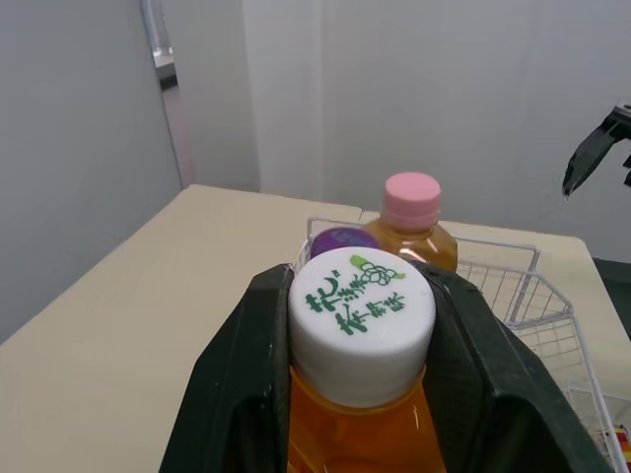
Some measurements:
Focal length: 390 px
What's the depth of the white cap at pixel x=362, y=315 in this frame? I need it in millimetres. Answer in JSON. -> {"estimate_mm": 76}
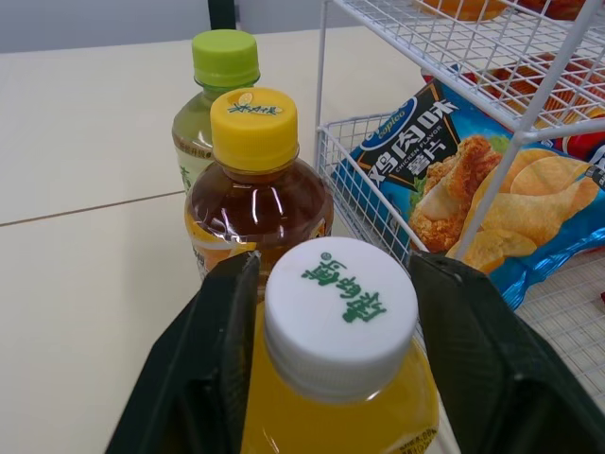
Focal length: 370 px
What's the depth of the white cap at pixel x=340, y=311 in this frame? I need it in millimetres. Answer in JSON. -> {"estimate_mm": 77}
